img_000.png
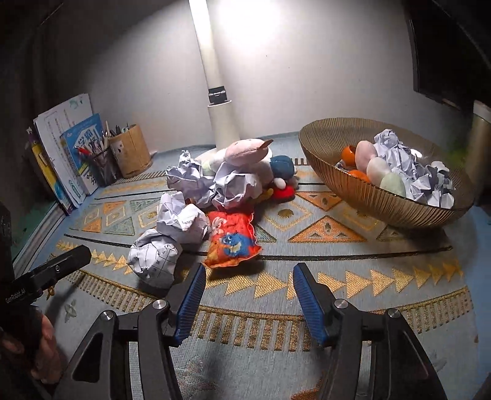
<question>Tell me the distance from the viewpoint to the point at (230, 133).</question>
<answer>32.6 cm</answer>
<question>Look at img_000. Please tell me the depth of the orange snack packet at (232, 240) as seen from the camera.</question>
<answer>17.7 cm</answer>
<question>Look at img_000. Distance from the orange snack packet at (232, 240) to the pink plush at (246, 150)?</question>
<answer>9.5 cm</answer>
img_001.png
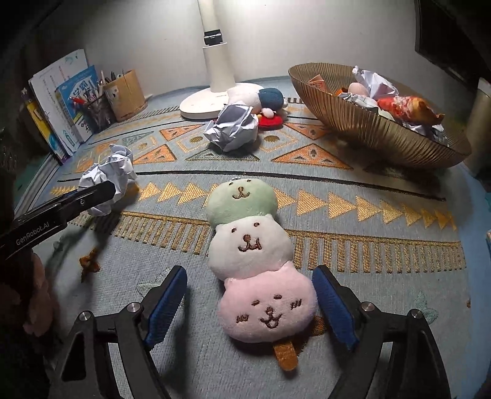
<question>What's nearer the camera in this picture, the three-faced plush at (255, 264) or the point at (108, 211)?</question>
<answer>the three-faced plush at (255, 264)</answer>
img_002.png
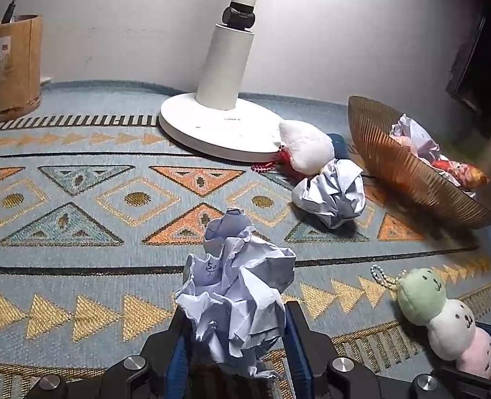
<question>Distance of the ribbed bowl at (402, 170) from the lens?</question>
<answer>26.3 cm</answer>
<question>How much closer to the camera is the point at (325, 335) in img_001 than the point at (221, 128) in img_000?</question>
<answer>22.2 cm</answer>
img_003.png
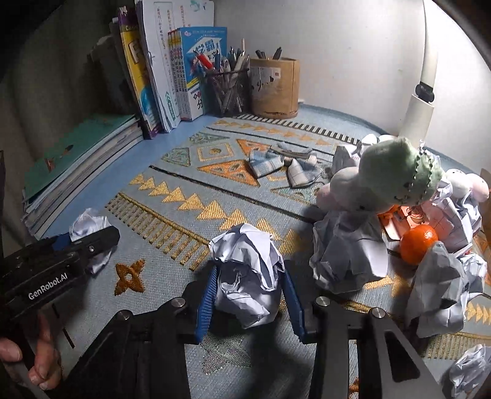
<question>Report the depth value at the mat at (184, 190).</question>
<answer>20.7 cm</answer>
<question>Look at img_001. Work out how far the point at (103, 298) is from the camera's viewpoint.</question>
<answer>12.0 cm</answer>
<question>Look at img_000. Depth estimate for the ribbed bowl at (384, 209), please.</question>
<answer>13.4 cm</answer>
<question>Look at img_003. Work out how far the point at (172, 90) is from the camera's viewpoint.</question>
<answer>29.3 cm</answer>
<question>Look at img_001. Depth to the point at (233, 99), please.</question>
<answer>21.5 cm</answer>
